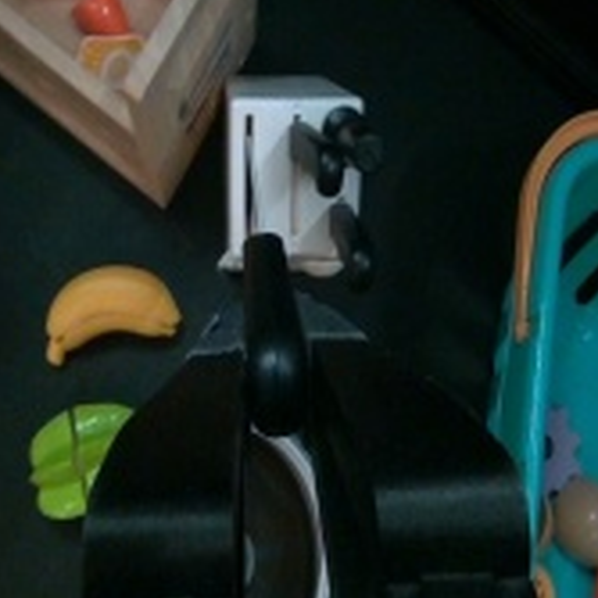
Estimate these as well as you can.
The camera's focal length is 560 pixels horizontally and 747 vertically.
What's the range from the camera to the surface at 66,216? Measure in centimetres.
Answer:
41.3
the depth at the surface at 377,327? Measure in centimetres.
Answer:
42.6
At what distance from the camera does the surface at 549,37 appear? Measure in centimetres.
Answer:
47.7
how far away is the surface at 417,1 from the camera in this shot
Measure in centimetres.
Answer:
48.0
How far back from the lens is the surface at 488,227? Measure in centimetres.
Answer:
44.6
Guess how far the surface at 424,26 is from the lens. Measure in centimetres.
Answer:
47.6
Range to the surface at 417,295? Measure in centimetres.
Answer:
43.3
